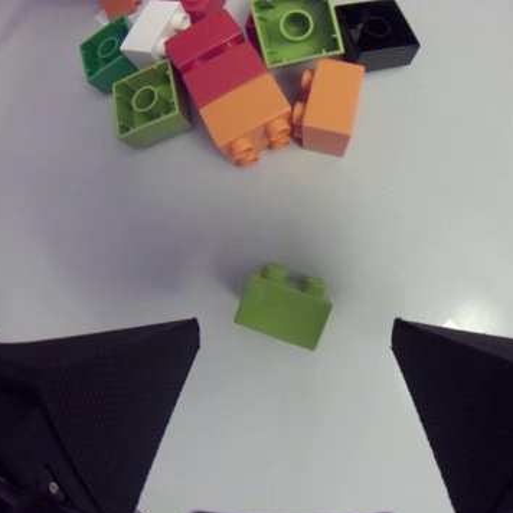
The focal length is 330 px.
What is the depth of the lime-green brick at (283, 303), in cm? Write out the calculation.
Actual size ~ 3.2 cm
Edge pixels: (243, 289), (327, 319)
Size in the image = sqrt((327 - 243)**2 + (319 - 289)**2) = 89 px
Depth = focal length * actual size / size in the image = 330 * 3.2 / 89 = 11.9 cm
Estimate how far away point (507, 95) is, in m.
0.14
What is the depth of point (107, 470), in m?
0.05
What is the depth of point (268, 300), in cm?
11.4
